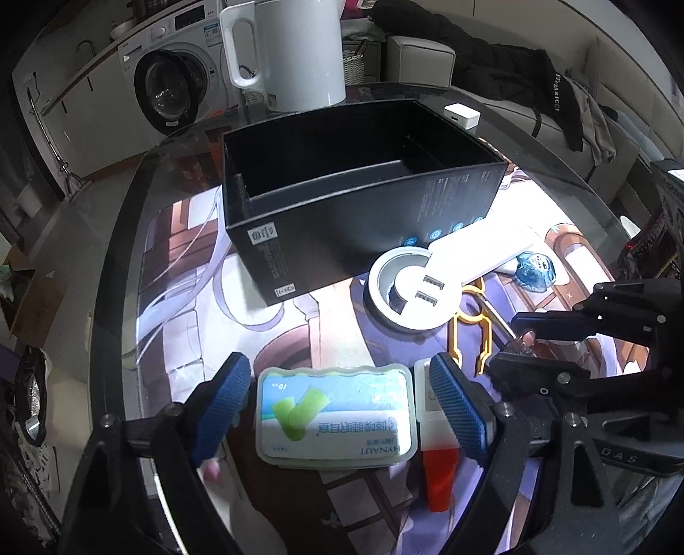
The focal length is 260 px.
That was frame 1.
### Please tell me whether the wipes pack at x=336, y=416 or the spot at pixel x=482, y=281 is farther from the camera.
the spot at pixel x=482, y=281

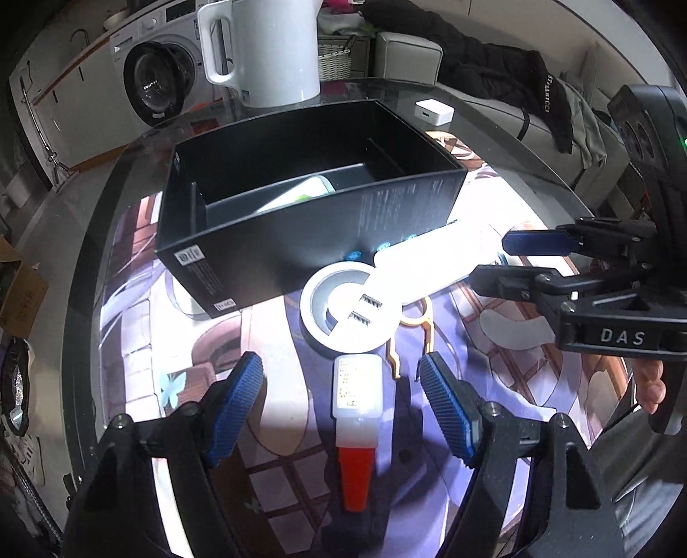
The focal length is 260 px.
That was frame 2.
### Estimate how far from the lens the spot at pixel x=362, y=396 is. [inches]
4.9 inches

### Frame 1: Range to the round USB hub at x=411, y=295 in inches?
5.8 inches

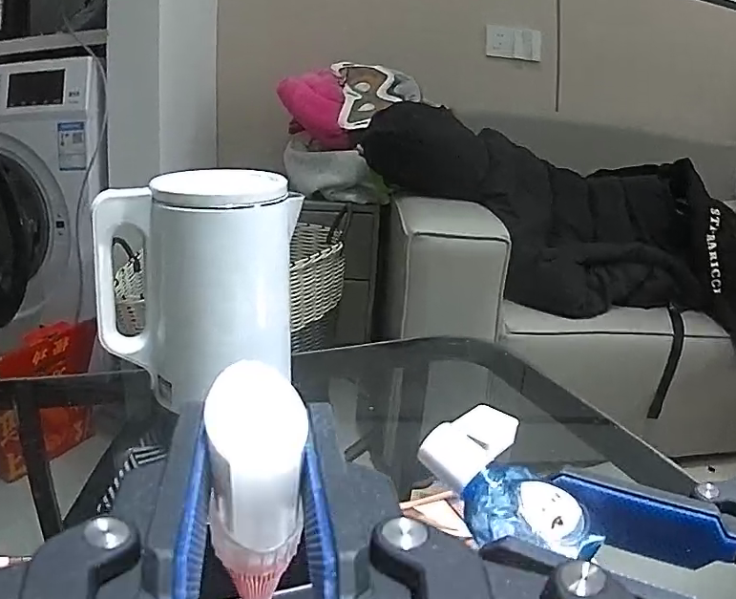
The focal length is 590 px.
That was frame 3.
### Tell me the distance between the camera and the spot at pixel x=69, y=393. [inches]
21.9 inches

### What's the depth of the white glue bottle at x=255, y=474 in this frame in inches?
3.9 inches

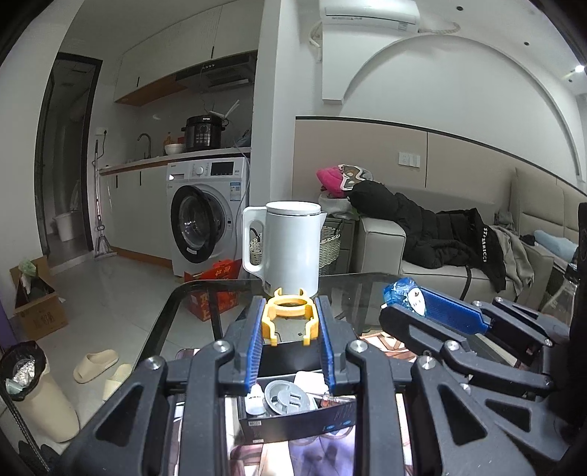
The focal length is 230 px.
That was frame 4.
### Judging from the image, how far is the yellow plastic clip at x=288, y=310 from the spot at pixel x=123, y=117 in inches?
112.7 inches

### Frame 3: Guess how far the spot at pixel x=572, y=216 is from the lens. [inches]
50.2 inches

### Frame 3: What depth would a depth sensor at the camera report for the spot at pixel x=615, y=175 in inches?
54.5 inches

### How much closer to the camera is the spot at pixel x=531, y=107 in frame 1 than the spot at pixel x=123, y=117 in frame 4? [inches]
42.4 inches

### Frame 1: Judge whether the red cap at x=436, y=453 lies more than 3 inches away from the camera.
yes

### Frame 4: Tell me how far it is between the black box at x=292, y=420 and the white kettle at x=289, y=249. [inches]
14.7 inches

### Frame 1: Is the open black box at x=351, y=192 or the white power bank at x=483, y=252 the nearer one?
the open black box

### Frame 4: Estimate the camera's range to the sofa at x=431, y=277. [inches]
36.1 inches

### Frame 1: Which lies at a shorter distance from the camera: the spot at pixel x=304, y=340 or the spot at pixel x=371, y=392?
the spot at pixel x=371, y=392

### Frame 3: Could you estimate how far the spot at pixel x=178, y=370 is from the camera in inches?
21.0 inches

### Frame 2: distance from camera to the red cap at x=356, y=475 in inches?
4.1 inches

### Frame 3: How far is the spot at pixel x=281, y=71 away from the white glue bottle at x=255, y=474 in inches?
66.6 inches

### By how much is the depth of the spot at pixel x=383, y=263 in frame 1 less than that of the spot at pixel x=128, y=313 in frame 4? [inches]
34.2 inches

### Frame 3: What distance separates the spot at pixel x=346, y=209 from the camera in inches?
53.2 inches

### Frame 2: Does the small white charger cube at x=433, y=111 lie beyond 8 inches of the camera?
yes

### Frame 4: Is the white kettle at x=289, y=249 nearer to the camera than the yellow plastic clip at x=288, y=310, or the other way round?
the yellow plastic clip

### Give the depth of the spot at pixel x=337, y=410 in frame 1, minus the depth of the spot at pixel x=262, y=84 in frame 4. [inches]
-38.6 inches

